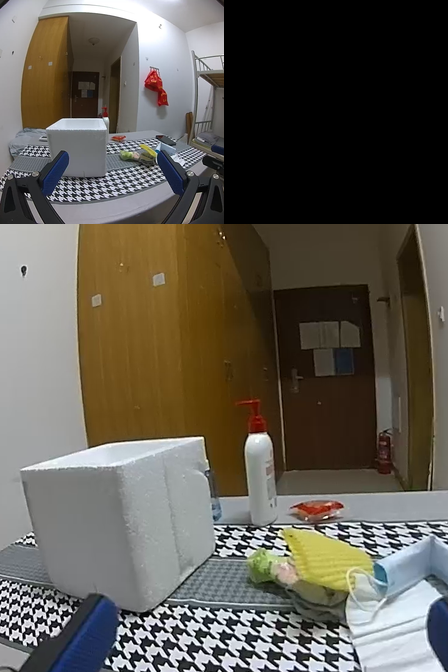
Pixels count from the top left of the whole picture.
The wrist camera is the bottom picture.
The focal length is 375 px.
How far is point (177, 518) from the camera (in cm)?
42.2
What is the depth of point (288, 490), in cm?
355.1
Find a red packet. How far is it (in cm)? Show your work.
Pixel: (316, 508)
Edges: (290, 513), (341, 511)
Apparent size = √((341 - 290)² + (513 - 511)²) = 51 px
Real size ≈ 8.5 cm
Depth = focal length · real size / apparent size = 375 · 8.5 / 51 = 62.5 cm
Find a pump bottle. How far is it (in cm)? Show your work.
Pixel: (260, 472)
Edges: (253, 398), (265, 524)
Apparent size = √((265 - 253)² + (524 - 398)²) = 127 px
Real size ≈ 20.4 cm
Depth = focal length · real size / apparent size = 375 · 20.4 / 127 = 60.2 cm
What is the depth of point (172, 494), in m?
0.412
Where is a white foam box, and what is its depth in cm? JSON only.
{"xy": [121, 523], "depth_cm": 34.1}
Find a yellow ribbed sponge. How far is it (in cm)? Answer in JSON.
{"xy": [324, 556], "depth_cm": 33.5}
